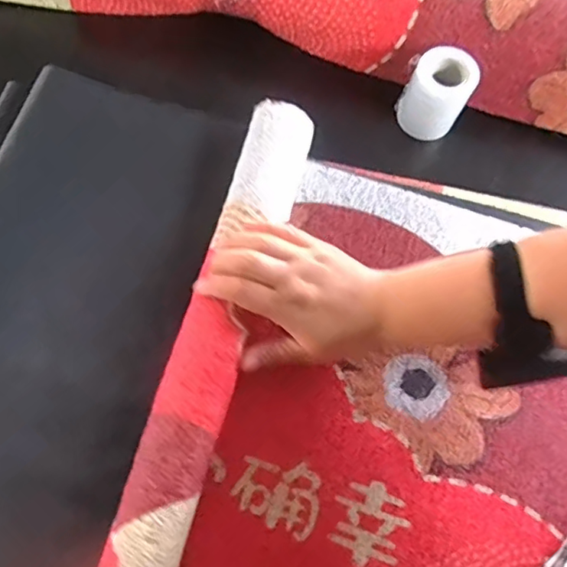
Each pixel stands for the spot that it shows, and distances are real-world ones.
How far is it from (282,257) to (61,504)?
0.257 meters

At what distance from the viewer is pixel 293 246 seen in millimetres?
437

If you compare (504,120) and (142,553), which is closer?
(142,553)

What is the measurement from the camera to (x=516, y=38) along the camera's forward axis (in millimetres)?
542

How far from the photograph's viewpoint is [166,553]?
362 millimetres

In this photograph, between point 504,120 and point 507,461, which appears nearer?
point 507,461

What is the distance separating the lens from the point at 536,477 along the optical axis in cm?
44.8

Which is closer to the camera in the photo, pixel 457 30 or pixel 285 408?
pixel 285 408

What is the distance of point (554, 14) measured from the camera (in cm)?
53.9

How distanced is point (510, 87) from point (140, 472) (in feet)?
1.634

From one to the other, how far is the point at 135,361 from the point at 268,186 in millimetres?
186

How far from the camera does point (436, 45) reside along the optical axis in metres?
0.554

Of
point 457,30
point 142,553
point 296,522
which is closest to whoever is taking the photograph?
point 142,553

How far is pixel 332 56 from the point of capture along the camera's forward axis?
598 mm

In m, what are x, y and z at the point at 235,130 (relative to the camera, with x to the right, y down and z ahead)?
(-0.047, -0.142, 0.524)

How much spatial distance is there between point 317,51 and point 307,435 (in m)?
0.398

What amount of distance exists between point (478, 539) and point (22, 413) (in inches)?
14.63

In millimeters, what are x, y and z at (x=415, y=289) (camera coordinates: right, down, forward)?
(95, 6, 410)

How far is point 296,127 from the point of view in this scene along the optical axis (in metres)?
0.500

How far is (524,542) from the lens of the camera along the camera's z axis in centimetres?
42.9

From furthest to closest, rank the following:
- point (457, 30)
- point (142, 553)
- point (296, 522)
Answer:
1. point (457, 30)
2. point (296, 522)
3. point (142, 553)

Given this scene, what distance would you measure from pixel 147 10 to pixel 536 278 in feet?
1.560

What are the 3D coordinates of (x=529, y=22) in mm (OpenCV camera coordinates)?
(221, -235, 540)
